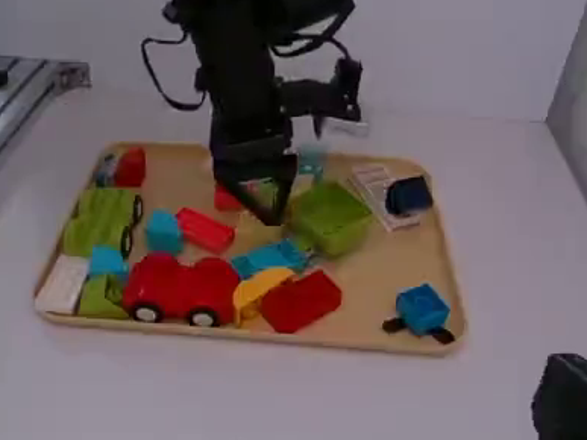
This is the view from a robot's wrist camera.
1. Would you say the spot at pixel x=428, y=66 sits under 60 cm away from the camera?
no
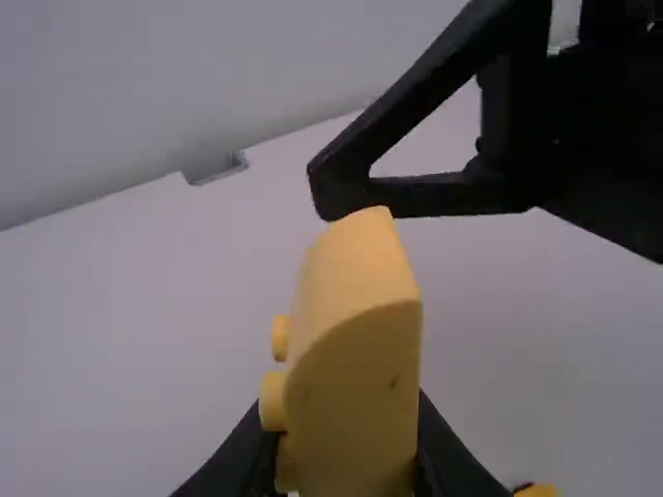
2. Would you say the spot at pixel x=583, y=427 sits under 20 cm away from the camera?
no
